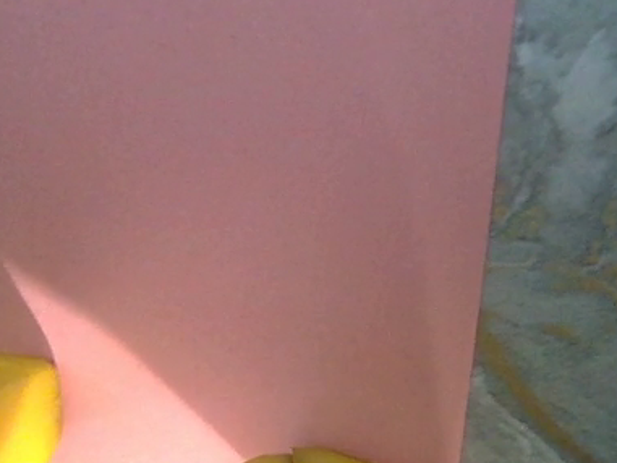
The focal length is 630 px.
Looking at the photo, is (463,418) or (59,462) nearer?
(463,418)

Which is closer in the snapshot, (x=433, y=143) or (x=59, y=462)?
(x=433, y=143)

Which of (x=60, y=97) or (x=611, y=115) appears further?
(x=60, y=97)

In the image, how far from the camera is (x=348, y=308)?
8.2 cm

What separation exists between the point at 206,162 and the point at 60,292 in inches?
1.72

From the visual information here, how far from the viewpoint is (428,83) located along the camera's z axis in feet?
0.234

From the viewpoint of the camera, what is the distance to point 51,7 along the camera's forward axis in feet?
0.339

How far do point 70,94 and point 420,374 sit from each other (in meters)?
0.072

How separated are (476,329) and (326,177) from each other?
0.026 m

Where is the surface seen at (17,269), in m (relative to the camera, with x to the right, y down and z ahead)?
(-0.056, 0.007, 0.119)

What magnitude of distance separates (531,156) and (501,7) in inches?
0.62

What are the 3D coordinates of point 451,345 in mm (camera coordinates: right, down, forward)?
(17, 14, 76)

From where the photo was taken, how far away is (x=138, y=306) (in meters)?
0.104

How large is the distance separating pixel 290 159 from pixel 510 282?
32 mm

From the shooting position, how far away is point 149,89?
0.095 meters

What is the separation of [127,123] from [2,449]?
52mm

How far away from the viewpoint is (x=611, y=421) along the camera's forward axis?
0.220 ft

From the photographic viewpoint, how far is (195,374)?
99mm

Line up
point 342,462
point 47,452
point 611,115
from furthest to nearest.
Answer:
point 47,452, point 342,462, point 611,115

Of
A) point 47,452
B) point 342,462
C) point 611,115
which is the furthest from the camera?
point 47,452

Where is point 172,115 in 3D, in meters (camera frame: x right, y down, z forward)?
(-0.020, -0.017, 0.093)

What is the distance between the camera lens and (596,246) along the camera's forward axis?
65mm

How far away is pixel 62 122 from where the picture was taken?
106 mm
